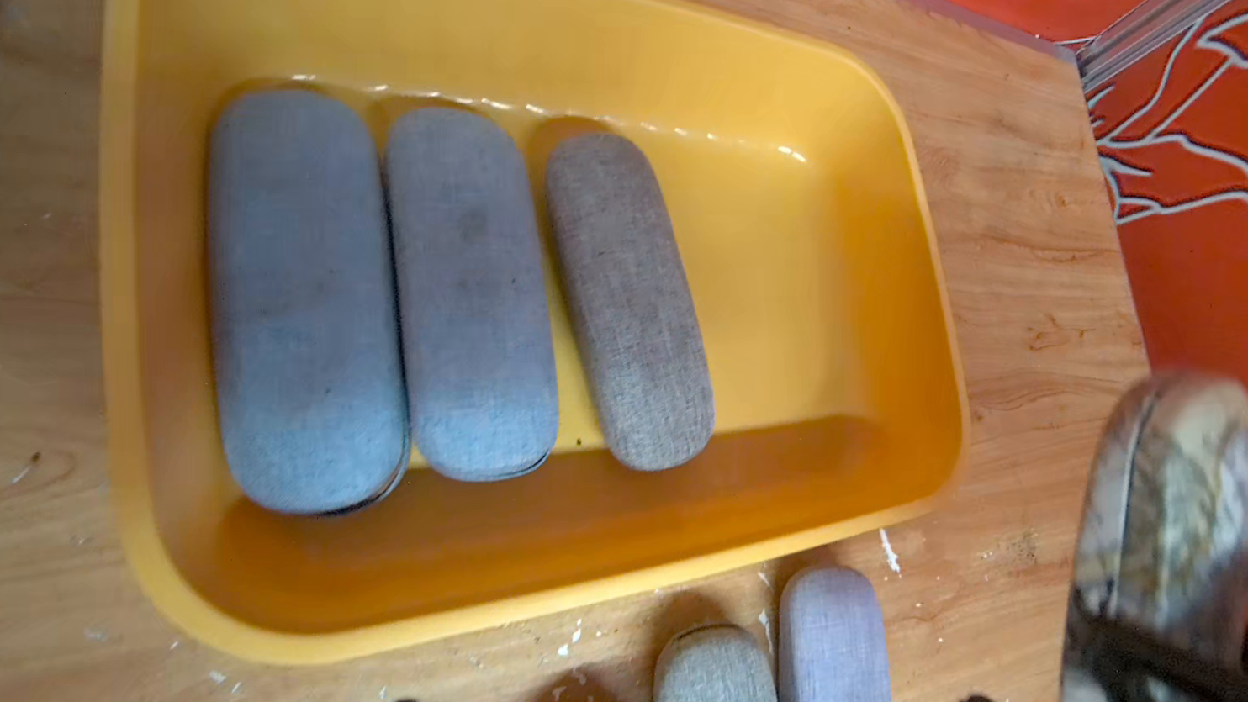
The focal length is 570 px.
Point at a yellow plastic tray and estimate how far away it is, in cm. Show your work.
Location: (387, 15)
Edges: (102, 292), (942, 283)
Apparent size = sqrt((942 - 102)^2 + (292 - 283)^2) = 840 px
Physical size ≈ 35.6 cm
Distance from the camera = focal length * physical size / apparent size = 570 * 35.6 / 840 = 24.2 cm
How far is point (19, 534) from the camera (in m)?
0.19
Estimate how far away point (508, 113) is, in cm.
29.2
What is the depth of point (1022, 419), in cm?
45.2
